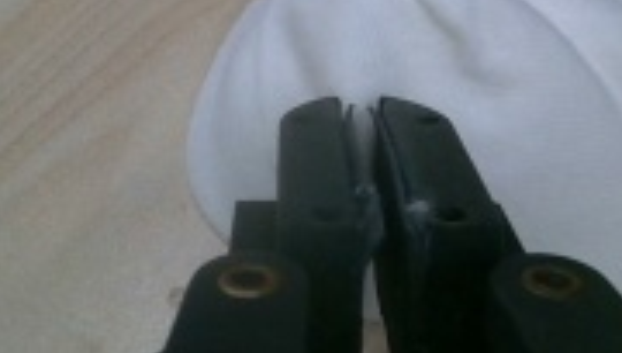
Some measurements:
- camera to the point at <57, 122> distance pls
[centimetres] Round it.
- Around 13 cm.
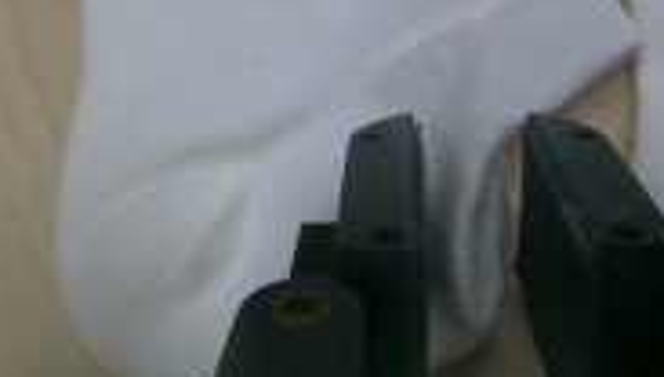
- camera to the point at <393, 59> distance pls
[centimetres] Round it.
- Around 12 cm.
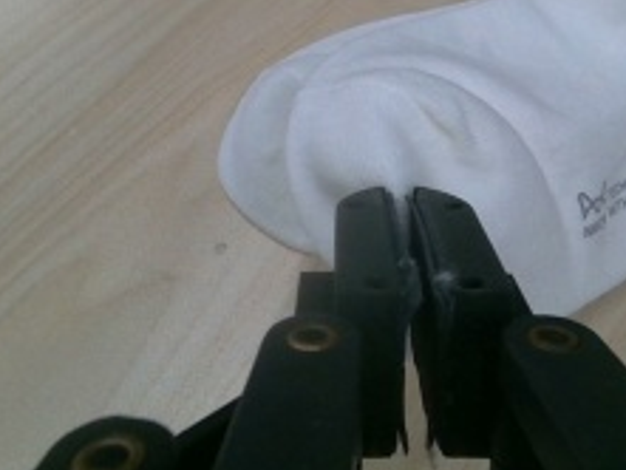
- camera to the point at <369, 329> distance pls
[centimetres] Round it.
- Around 8 cm.
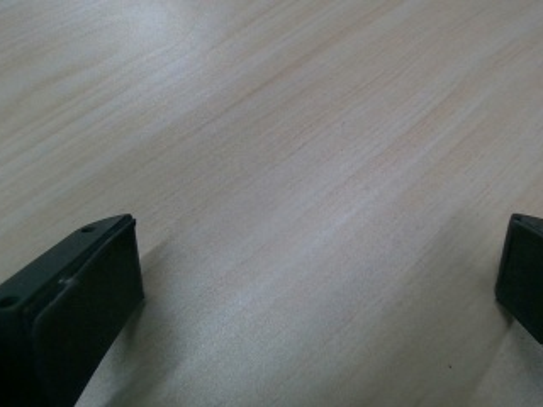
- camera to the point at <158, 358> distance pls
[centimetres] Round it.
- Around 10 cm.
